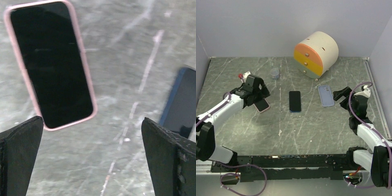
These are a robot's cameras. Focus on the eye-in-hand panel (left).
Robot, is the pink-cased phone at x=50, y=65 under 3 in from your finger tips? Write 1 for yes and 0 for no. 0
